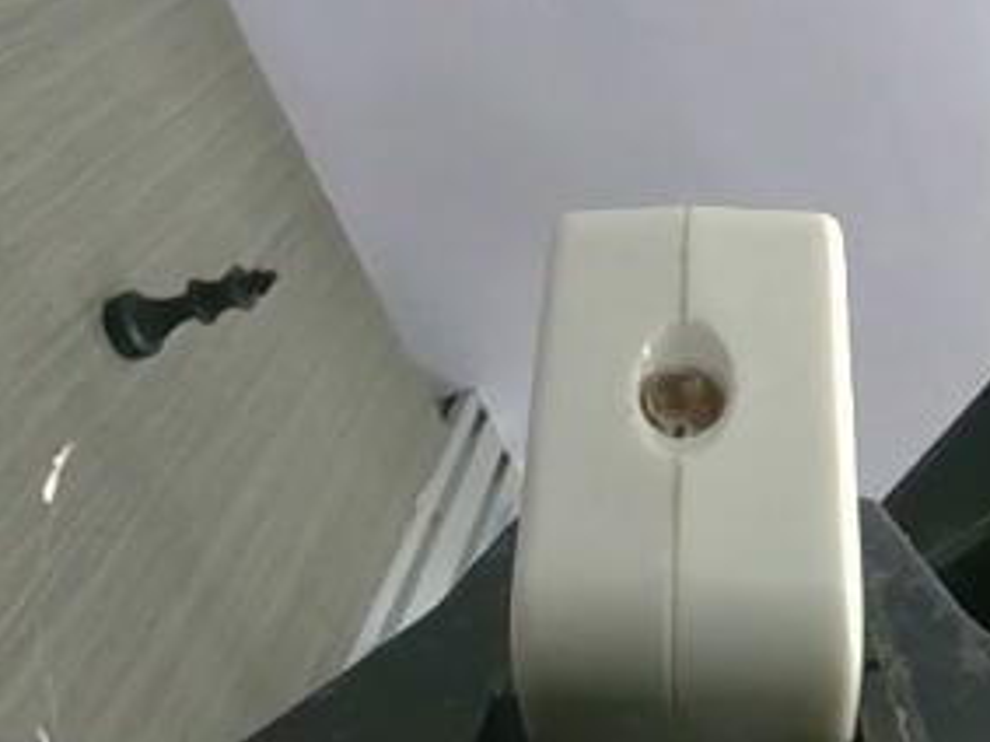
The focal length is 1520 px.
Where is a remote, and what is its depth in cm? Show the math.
Location: (687, 502)
Endpoints: (515, 686), (858, 686)
Apparent span = 858 − 515 = 343 px
Real span ≈ 1.9 cm
Depth = focal length × real span / apparent span = 1520 × 1.9 / 343 = 8.4 cm
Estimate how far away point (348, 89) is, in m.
0.757
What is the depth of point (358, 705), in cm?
8.9
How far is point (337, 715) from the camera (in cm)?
8.7
